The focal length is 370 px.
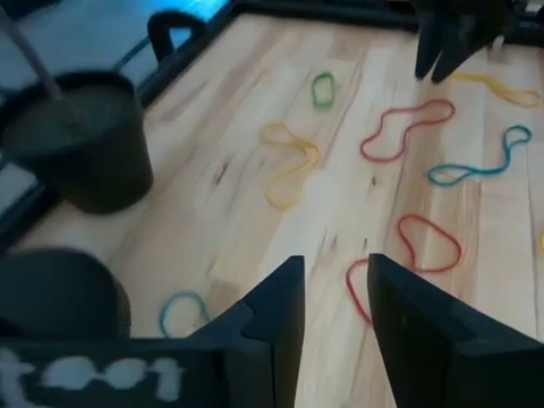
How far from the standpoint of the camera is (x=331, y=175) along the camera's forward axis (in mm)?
372

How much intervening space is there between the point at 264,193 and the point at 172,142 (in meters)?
0.137

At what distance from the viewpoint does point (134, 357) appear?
0.117 ft

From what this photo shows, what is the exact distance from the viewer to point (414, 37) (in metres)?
0.536

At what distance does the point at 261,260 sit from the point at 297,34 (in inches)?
15.89

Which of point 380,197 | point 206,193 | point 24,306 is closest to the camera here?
point 24,306

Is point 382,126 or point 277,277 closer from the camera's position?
point 277,277

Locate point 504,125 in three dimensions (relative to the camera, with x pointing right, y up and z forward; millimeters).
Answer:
(264, 90, 392)

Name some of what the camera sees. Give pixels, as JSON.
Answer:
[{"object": "red band", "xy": [428, 243]}]

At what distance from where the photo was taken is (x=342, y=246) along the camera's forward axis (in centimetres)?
31.7

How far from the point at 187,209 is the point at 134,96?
110 mm

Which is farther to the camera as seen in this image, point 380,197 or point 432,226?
point 380,197

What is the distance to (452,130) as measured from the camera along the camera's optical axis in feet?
1.299

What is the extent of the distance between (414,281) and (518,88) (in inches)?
18.67

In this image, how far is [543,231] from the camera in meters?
0.300

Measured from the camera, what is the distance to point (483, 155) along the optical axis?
0.366 m

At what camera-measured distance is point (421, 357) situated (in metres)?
0.068

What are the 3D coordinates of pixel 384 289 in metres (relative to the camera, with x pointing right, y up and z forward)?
(0.027, -0.021, 0.086)
